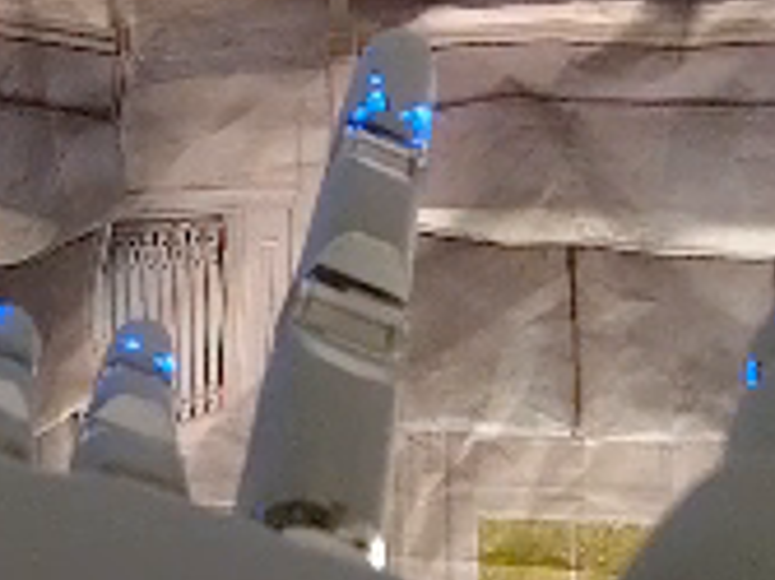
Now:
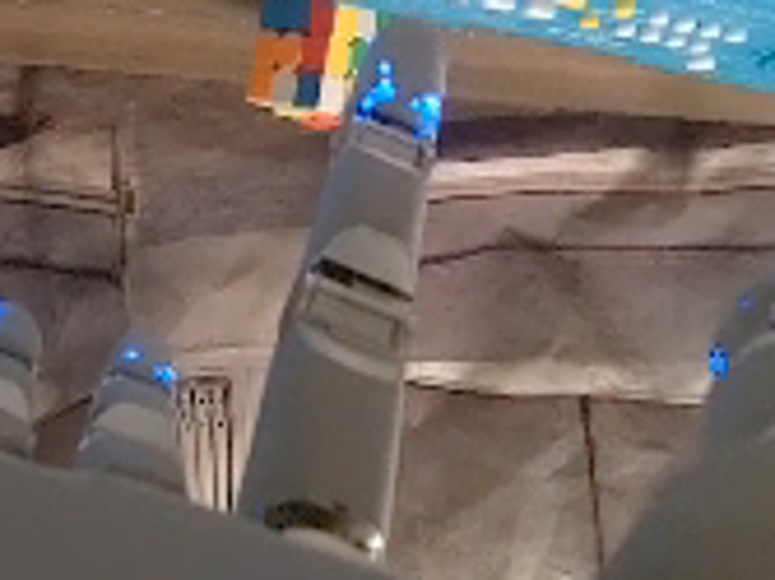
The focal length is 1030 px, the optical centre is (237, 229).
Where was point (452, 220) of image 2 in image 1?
[453, 68]
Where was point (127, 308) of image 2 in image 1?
[123, 147]
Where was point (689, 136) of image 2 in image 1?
out of view
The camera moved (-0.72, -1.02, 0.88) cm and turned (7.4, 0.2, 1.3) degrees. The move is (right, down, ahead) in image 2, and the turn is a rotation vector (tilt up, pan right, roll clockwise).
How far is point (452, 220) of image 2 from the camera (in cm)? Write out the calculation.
Match in image 1: (453, 68)
Lens distortion: small, but non-square pixels can throw off triangulation
Depth by eye: about 87.4 cm
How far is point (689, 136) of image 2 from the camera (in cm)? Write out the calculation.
Match in image 1: out of view, so can't triangulate
Depth by eye: about 85.5 cm
